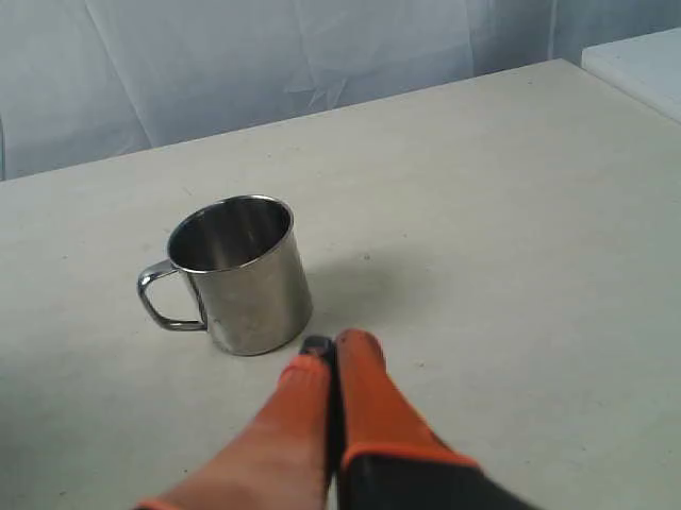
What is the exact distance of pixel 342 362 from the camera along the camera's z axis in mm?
99

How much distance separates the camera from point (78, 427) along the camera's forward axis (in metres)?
0.34

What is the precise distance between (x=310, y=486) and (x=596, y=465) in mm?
251

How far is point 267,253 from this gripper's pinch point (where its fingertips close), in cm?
19.9

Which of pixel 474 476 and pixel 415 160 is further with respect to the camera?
pixel 415 160

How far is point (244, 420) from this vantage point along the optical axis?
31.8 cm

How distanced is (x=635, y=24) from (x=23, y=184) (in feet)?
2.79

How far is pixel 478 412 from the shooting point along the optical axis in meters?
0.29

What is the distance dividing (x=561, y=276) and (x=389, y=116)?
0.33 m

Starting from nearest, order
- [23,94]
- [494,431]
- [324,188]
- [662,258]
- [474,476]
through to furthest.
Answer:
1. [474,476]
2. [494,431]
3. [662,258]
4. [324,188]
5. [23,94]

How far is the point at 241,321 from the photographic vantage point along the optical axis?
0.34 metres

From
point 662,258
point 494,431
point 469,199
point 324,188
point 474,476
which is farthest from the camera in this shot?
point 324,188

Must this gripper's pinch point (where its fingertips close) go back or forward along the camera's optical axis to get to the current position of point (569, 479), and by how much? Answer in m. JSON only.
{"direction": "forward", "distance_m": 0.137}

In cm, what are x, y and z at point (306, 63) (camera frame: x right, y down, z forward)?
(-4.4, -23.2, 71.8)

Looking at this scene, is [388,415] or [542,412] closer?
[388,415]

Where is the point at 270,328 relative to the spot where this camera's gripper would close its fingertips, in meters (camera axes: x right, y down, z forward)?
(-0.044, 0.031, 0.225)

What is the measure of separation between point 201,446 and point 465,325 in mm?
180

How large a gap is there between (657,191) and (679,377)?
0.620 feet

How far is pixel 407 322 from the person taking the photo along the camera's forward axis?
359 mm

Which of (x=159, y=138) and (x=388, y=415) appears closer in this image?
(x=388, y=415)

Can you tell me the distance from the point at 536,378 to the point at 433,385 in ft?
0.19

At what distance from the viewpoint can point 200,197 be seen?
0.56 meters

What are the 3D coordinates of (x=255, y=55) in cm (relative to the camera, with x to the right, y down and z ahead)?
(-11.1, -23.8, 70.6)

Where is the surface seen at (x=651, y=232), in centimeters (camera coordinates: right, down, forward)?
(22.9, -0.1, 38.8)

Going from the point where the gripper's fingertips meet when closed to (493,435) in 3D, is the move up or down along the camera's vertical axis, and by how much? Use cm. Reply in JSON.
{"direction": "down", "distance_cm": 7.6}

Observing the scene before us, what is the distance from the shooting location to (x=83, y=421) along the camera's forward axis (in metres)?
0.34

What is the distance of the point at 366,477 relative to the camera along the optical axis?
65 mm
